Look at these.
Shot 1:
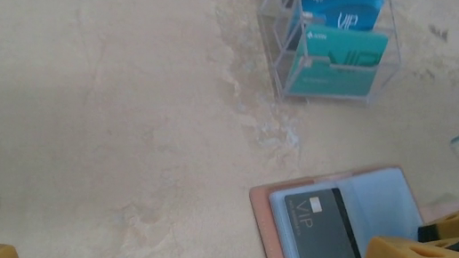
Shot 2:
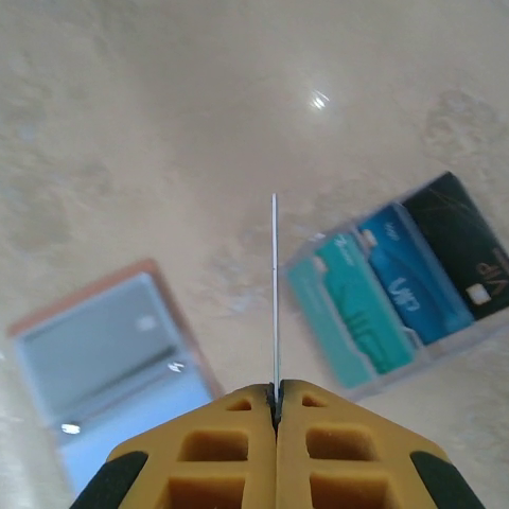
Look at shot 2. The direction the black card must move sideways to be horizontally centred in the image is left.
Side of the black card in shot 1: right.
